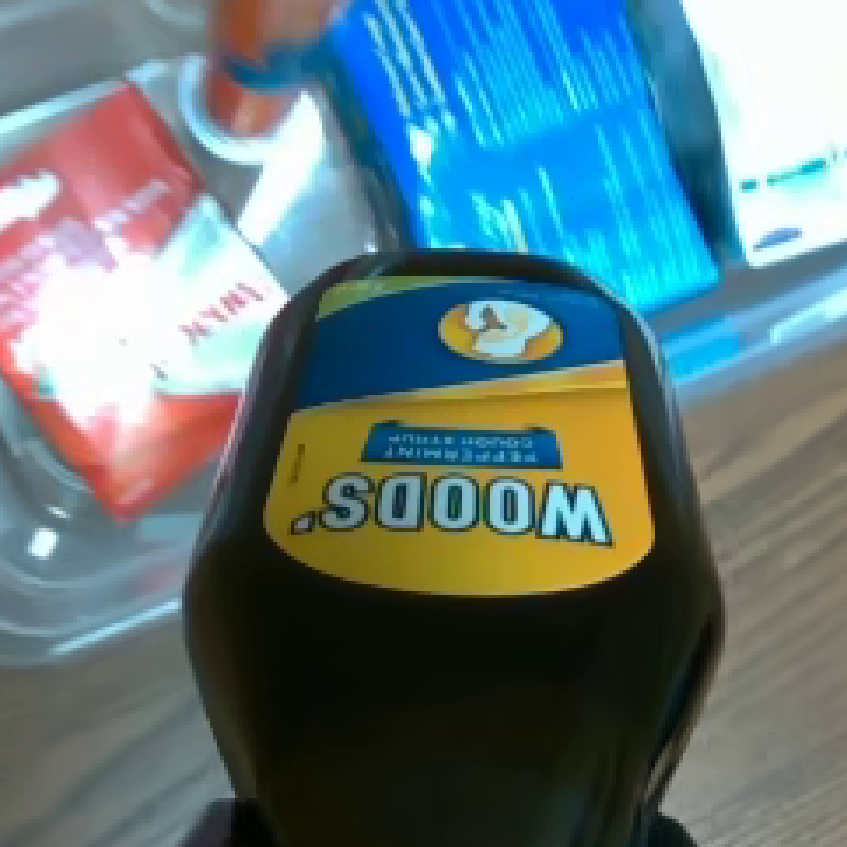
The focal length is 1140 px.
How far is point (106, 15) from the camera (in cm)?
30.9
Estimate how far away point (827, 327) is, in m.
0.369
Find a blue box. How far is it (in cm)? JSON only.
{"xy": [495, 106], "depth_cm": 29.8}
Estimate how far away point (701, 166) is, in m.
0.316
